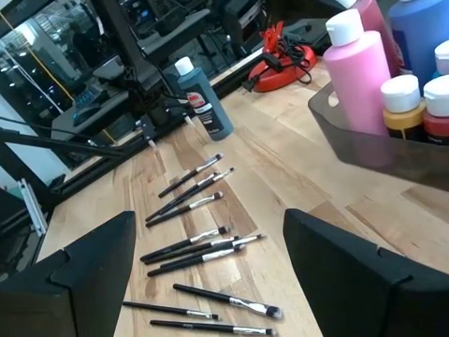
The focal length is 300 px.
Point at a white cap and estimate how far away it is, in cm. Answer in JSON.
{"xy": [447, 94], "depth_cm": 22.5}
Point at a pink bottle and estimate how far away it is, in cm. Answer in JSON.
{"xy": [372, 19], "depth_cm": 29.1}
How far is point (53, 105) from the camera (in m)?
3.557
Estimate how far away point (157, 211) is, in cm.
50.5
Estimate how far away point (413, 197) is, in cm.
28.9
